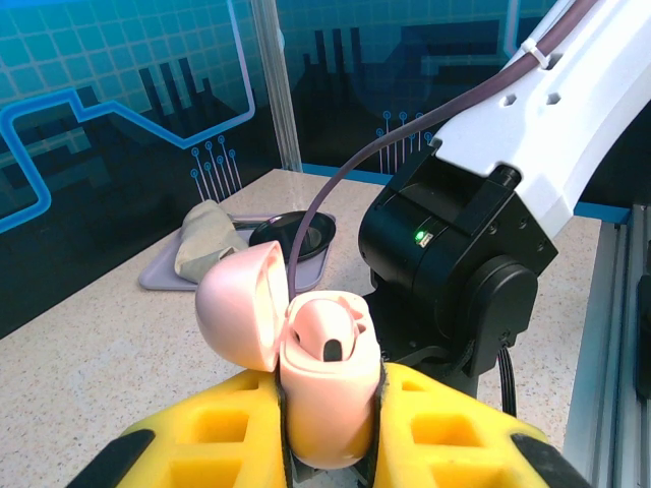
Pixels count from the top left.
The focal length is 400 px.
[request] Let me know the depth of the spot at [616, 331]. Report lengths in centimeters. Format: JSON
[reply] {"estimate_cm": 45.8}
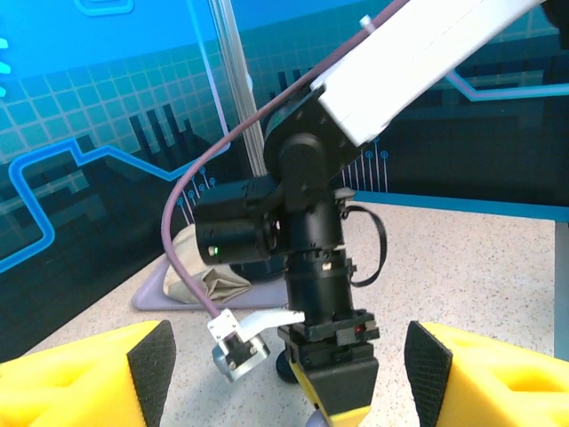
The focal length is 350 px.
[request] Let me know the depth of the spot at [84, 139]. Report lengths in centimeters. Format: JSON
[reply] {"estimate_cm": 62.5}
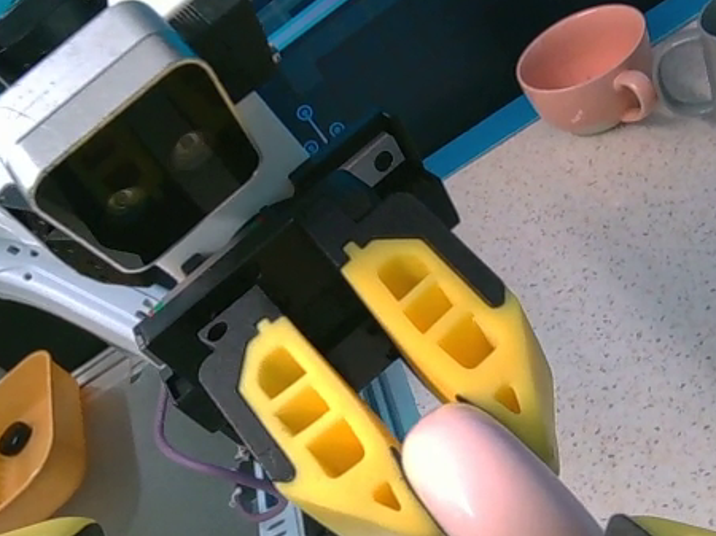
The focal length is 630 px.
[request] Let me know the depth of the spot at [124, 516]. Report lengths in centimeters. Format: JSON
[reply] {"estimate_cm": 63.4}
